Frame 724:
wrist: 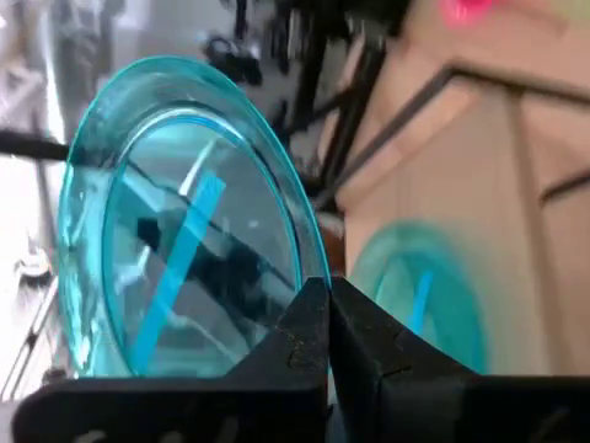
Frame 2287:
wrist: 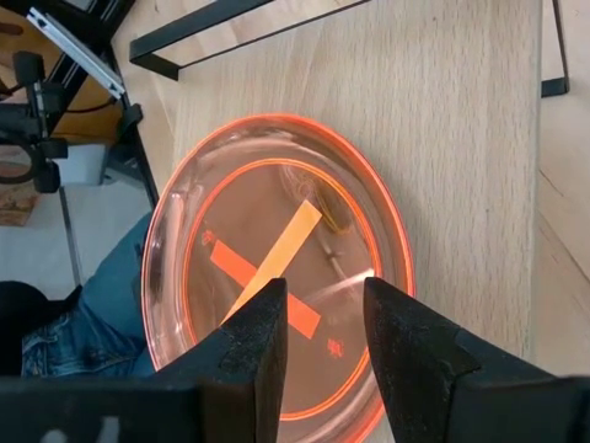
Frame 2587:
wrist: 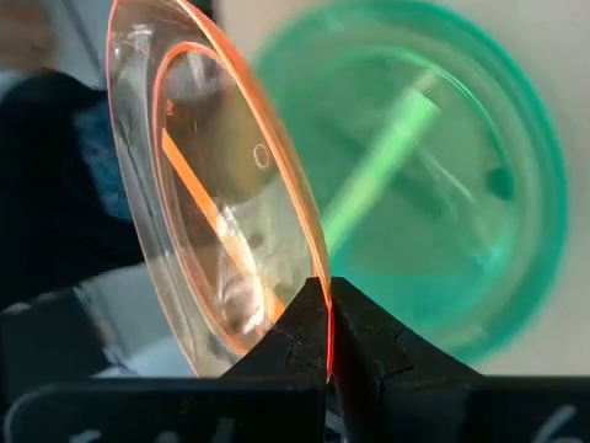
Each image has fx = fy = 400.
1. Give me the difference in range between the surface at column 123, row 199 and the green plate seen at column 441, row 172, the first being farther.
520mm
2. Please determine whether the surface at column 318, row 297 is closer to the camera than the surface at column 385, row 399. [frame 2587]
no
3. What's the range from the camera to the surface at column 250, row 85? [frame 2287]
213mm
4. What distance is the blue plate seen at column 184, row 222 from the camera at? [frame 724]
162mm
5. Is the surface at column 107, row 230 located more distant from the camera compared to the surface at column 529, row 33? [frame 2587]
yes
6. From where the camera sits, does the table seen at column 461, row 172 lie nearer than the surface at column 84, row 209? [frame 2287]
yes
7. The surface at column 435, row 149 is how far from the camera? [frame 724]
248mm
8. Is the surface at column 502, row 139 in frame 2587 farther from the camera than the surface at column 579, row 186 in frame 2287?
no
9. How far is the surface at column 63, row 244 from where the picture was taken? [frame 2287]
2479mm
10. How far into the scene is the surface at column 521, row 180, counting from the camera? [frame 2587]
139mm
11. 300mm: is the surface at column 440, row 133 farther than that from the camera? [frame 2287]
no
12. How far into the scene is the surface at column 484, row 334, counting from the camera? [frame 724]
189mm
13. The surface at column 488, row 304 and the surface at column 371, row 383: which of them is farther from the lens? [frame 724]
the surface at column 488, row 304
